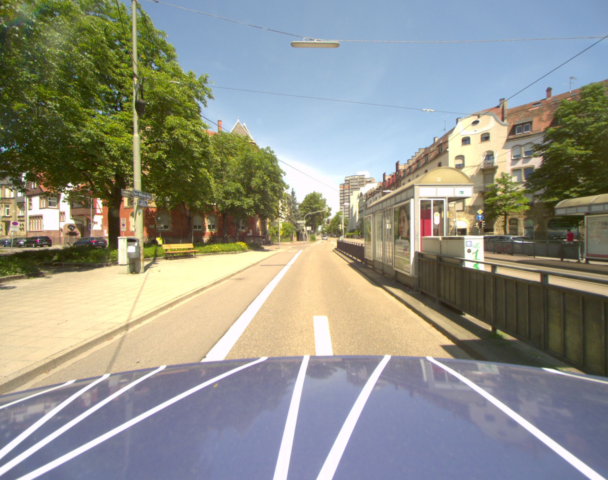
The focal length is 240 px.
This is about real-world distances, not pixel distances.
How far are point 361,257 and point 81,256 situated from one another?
44.3 feet

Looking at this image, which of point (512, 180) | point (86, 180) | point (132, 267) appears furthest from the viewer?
point (512, 180)

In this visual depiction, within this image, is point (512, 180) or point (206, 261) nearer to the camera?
point (206, 261)

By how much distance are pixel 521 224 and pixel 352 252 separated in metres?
33.6

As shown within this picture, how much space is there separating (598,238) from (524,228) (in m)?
29.9

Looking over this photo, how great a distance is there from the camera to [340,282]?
8.20m

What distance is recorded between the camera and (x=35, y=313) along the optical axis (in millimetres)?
4871

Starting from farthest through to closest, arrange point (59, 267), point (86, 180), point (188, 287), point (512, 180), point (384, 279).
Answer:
point (512, 180) → point (86, 180) → point (59, 267) → point (384, 279) → point (188, 287)

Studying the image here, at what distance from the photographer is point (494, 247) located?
15.8 meters

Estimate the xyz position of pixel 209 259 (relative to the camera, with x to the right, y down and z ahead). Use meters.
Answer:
(-5.79, 1.19, 14.81)

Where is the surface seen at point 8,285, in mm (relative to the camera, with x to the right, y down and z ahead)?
(-8319, 1281, 6868)

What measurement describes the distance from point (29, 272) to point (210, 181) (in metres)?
11.3

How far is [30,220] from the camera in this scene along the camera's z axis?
143 feet

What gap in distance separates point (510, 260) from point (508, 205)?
2421 centimetres

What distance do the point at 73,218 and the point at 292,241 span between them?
3792cm

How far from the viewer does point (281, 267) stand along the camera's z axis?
41.1 feet

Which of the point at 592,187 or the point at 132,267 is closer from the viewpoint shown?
the point at 132,267

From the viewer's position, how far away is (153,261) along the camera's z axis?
41.2 feet

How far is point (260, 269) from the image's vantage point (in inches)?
475

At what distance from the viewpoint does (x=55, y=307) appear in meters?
5.23

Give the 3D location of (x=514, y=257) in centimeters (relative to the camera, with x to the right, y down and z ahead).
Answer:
(1265, 103, 1425)

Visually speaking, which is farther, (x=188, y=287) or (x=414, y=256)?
(x=188, y=287)

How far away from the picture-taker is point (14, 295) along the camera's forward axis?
597 centimetres
